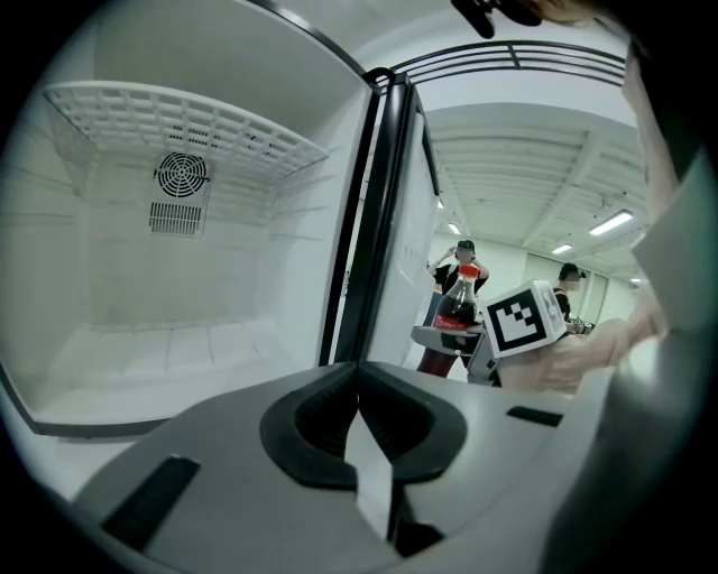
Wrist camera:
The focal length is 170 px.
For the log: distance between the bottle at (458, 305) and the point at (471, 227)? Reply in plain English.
About 454.2 cm apart.
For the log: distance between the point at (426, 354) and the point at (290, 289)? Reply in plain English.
About 24.7 cm apart.
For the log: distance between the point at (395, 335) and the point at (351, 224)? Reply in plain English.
About 15.6 cm apart.
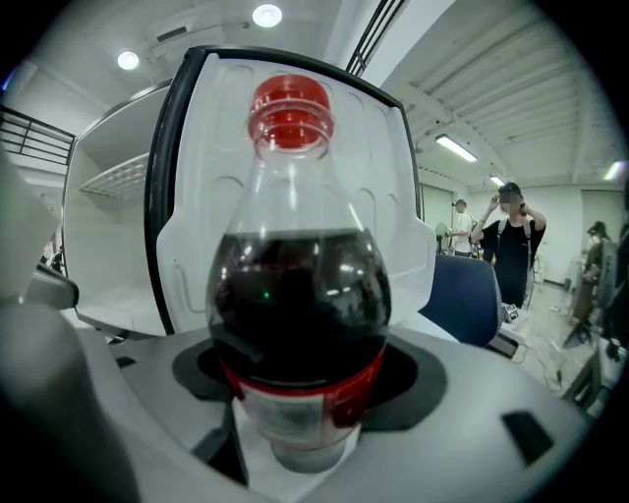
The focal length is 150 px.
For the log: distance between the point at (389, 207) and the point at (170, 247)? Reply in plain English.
About 28.6 cm apart.
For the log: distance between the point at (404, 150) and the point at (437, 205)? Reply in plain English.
About 445.3 cm apart.
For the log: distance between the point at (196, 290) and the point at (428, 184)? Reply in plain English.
About 470.7 cm apart.
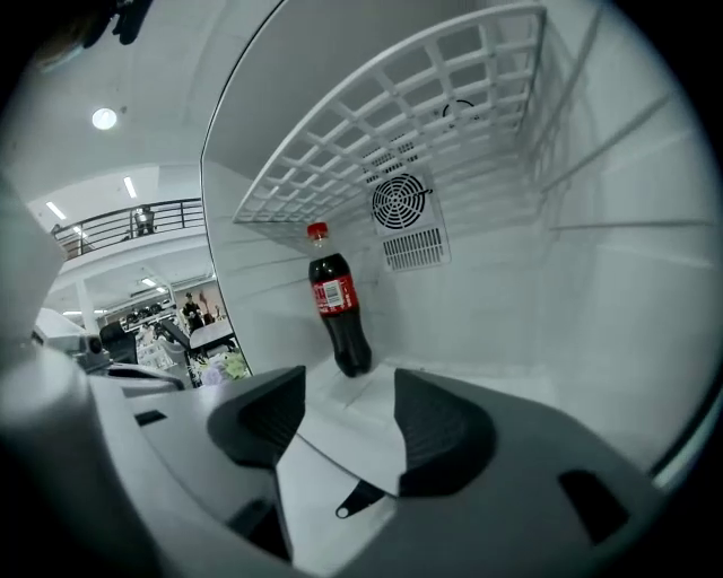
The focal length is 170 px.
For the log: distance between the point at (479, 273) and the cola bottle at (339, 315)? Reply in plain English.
About 19.7 cm apart.
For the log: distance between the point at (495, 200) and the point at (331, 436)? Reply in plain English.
About 34.4 cm apart.
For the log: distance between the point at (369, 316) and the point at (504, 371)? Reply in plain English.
About 23.8 cm apart.
